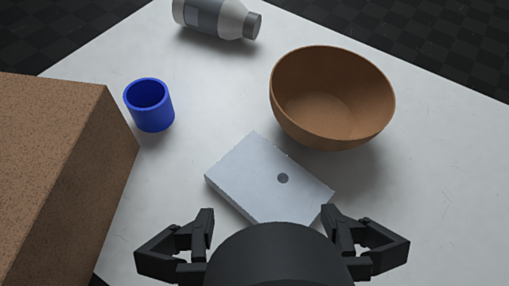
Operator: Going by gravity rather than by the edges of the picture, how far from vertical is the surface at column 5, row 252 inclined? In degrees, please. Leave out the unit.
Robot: 90
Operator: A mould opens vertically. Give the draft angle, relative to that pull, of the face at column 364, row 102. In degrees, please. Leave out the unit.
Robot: 32
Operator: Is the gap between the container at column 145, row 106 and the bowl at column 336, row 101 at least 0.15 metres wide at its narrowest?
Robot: no
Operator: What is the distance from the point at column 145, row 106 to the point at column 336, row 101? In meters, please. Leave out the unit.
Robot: 0.20
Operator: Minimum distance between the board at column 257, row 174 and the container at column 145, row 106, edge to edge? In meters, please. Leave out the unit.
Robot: 0.07
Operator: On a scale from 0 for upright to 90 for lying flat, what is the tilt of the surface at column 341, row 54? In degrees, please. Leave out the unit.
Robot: 4
